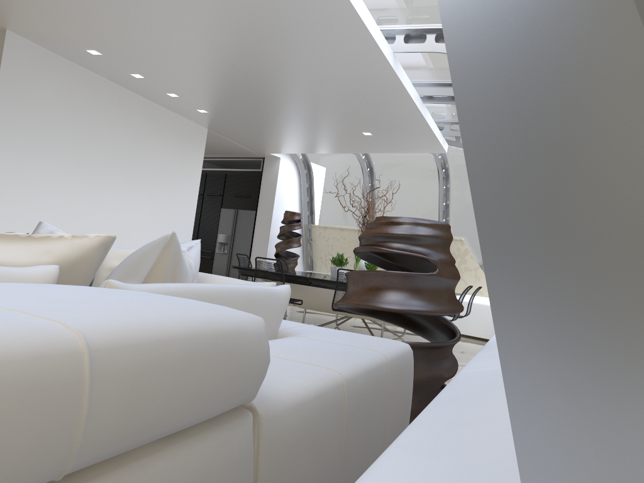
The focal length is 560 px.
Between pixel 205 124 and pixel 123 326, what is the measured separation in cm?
871

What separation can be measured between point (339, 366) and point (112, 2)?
174 inches

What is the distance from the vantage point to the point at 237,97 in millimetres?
7150

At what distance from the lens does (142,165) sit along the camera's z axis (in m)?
7.94

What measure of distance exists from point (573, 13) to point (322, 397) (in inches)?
40.8

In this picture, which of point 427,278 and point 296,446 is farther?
point 427,278

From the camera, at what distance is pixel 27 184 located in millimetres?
6222

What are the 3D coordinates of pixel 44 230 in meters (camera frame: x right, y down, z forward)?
(-1.08, -0.04, 2.17)

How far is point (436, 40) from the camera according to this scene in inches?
208

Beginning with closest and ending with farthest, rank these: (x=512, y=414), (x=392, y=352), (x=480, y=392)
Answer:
(x=512, y=414), (x=480, y=392), (x=392, y=352)

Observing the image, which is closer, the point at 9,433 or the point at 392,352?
the point at 9,433

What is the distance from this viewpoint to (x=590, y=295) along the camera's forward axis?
39 centimetres

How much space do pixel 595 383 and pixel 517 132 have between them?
19cm

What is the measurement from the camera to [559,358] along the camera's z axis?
0.39 metres

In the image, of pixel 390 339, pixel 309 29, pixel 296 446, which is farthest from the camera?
pixel 309 29

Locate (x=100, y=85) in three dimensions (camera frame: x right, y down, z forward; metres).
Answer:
(-2.80, -1.98, 7.06)

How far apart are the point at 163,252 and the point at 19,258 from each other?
35 cm

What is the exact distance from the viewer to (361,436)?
1577mm

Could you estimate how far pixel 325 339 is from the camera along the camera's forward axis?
1.99 meters

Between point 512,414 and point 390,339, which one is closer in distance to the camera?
point 512,414

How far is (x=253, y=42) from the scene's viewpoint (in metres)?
5.22

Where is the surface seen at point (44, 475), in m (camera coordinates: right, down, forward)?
(-0.28, 0.23, 0.55)

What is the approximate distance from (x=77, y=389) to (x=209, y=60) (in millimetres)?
5790
